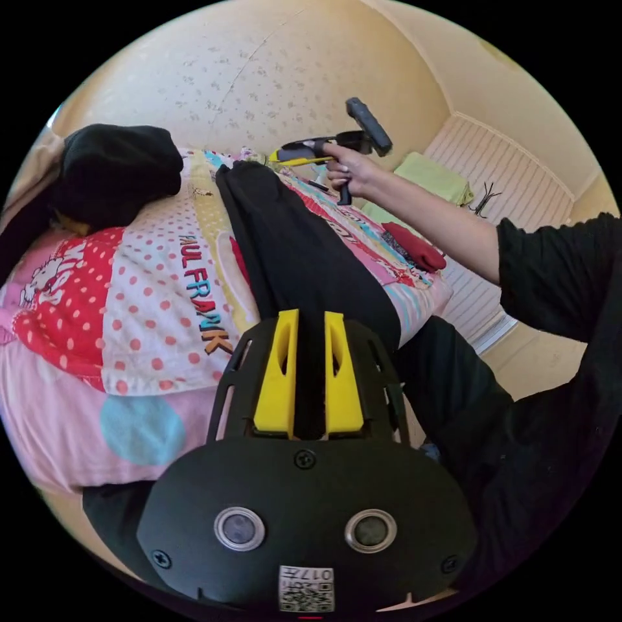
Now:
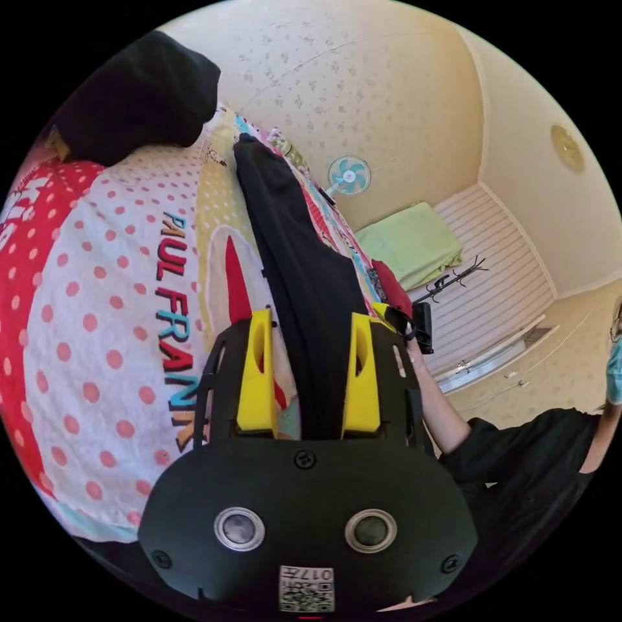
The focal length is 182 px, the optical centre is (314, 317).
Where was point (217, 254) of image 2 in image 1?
[223, 248]
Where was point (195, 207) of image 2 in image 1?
[200, 227]
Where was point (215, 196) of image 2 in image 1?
[211, 217]
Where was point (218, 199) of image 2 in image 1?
[214, 218]
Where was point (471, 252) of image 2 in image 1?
[478, 182]
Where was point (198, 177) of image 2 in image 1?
[194, 210]
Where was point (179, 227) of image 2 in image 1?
[192, 240]
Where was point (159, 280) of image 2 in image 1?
[187, 269]
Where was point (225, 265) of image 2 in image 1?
[230, 252]
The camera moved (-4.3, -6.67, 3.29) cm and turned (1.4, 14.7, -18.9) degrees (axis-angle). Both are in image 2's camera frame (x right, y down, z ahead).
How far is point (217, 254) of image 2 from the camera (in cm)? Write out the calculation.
In image 1: (223, 248)
Lens distortion: too large to triangulate
Depth ≈ 13.6 cm
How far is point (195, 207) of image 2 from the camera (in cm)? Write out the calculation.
In image 1: (200, 227)
Lens distortion: too large to triangulate
Depth ≈ 13.8 cm
